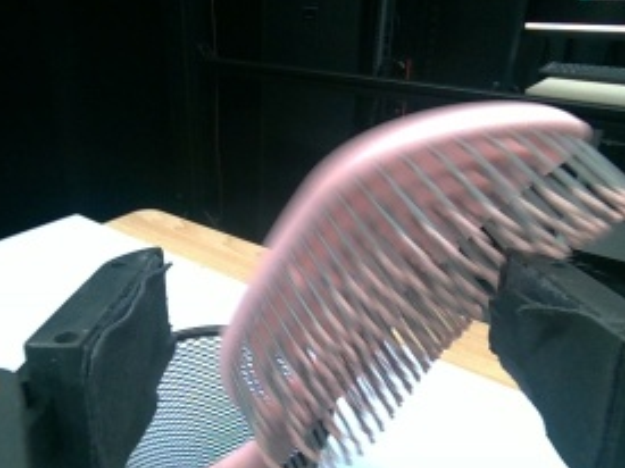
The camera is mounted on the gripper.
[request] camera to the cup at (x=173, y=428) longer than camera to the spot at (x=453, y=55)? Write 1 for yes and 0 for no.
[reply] 0
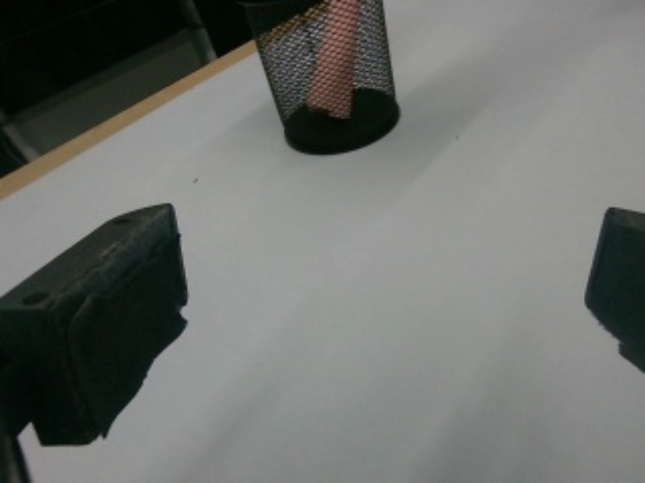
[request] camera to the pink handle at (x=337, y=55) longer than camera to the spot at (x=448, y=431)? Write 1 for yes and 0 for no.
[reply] 1
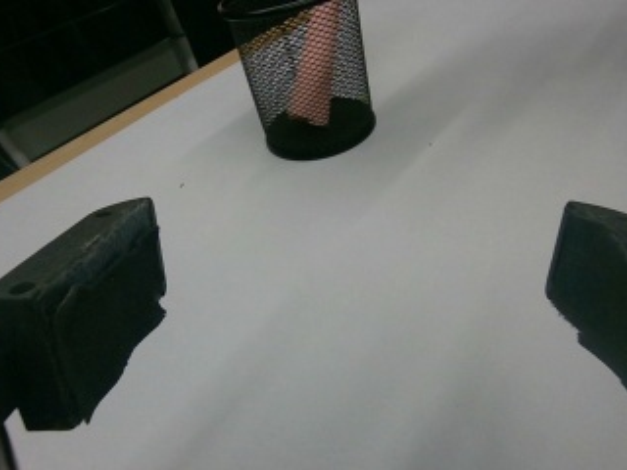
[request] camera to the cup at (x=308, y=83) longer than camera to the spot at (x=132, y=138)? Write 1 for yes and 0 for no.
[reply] 0
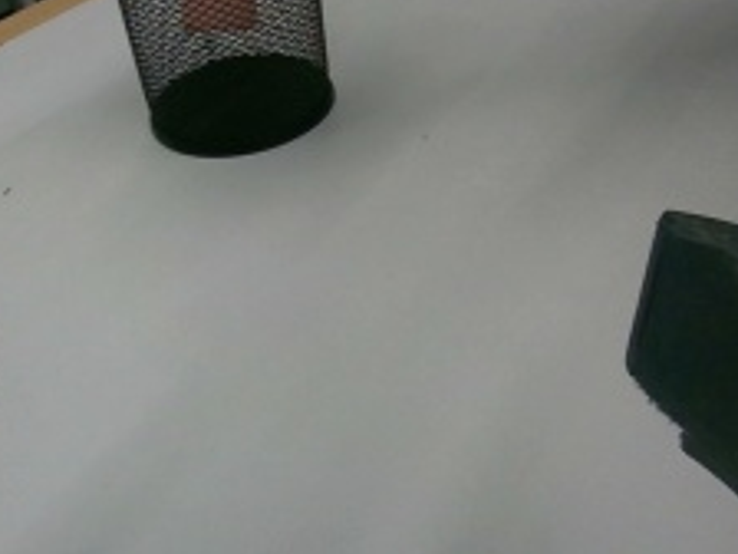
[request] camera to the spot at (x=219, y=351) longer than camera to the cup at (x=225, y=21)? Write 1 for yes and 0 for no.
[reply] 0
